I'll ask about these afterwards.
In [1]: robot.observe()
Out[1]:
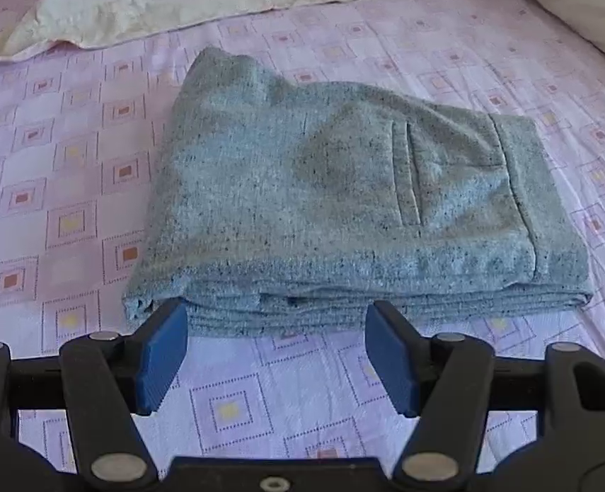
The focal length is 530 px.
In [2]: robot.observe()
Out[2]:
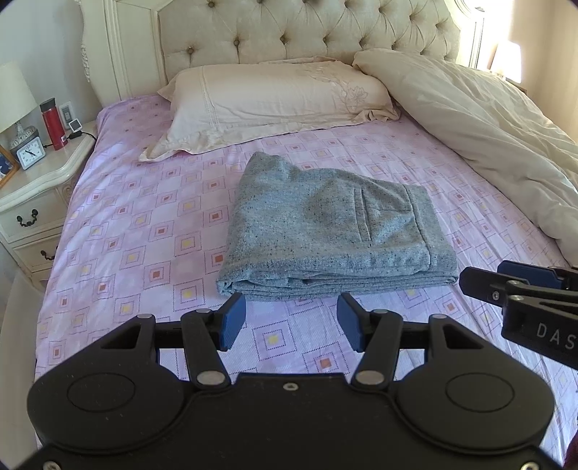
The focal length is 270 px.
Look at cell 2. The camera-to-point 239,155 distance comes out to 17.8in.
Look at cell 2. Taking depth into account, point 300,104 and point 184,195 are 14.6in apart.
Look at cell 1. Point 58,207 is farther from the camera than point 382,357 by 7.1in.
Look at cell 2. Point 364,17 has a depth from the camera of 28.6in.
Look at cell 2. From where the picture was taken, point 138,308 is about 9.0in away.
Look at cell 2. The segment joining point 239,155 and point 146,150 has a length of 8.4in.
